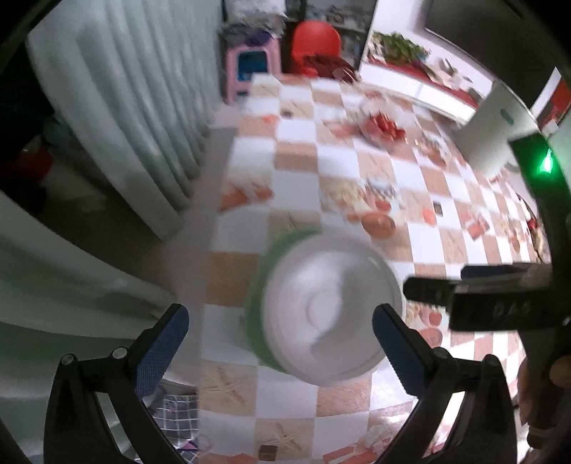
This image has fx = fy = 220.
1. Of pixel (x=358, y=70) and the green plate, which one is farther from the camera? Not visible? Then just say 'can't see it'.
Pixel (x=358, y=70).
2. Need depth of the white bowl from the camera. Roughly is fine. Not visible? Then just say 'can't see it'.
0.21 m.
